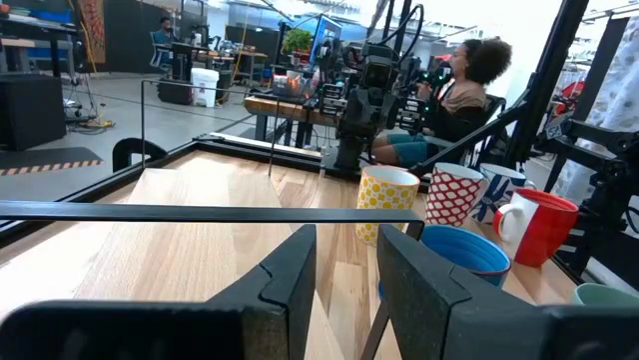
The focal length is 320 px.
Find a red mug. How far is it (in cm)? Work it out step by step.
Pixel: (535, 220)
Edges: (510, 203), (559, 245)
Size in pixels = √((559 - 510)² + (245 - 203)²) = 65 px
True size ≈ 9.9 cm
Distance = focal length · true size / size in pixels = 320 · 9.9 / 65 = 48.7 cm
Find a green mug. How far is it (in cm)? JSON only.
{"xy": [591, 294], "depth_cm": 29.0}
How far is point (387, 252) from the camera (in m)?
0.09
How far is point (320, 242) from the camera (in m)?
0.47
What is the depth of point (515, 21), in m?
2.82
